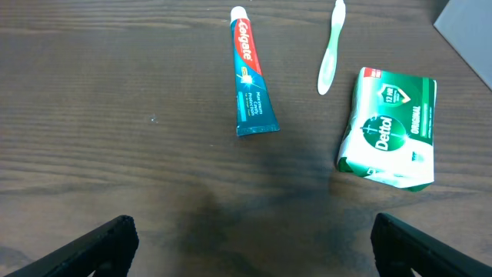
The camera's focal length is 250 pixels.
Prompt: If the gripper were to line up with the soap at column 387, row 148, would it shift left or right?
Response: Right.

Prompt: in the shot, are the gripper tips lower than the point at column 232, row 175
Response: Yes.

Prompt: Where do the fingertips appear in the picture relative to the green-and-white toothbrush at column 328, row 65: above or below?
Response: Below.

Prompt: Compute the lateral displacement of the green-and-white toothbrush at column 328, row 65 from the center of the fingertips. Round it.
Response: Right by 7 cm.

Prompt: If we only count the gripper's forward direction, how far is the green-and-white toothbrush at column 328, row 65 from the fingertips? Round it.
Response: ~16 cm.

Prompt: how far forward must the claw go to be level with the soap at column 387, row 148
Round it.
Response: ~7 cm.

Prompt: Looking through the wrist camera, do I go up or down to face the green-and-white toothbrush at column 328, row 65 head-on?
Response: Up.

